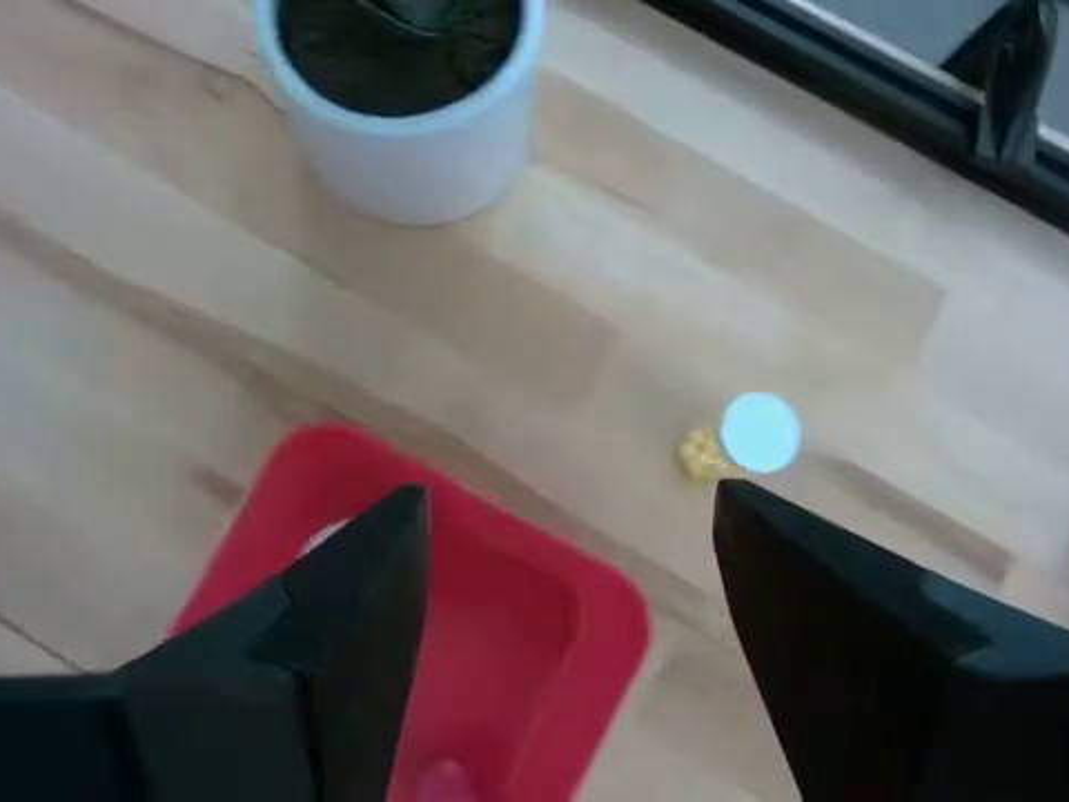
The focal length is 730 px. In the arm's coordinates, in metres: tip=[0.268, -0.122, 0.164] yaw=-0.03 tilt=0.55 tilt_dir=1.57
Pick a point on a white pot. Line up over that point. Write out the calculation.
White pot: at (401, 87)
Going straight down, the gripper lands at: (562, 530)
Gap right in the picture ~ -0.053 m
Gap up in the picture ~ 0.145 m
Picture right, in the arm's axes = (cos(yaw), sin(yaw)) = (cos(-0.03), sin(-0.03)) = (1.000, -0.030)
Picture up, in the arm's axes = (-sin(yaw), cos(yaw)) = (0.030, 1.000)
Move = gap right * picture right + gap up * picture up = -0.053 * (1.000, -0.030) + 0.145 * (0.030, 1.000) = (-0.049, 0.147) m
New position = tip + move = (0.268, -0.122) + (-0.049, 0.147) = (0.219, 0.025) m
Distance to move = sqrt((-0.049)**2 + 0.147**2) = 0.155 m
Lined up already (within 0.02 m)? 0.155 >= 0.02, so no
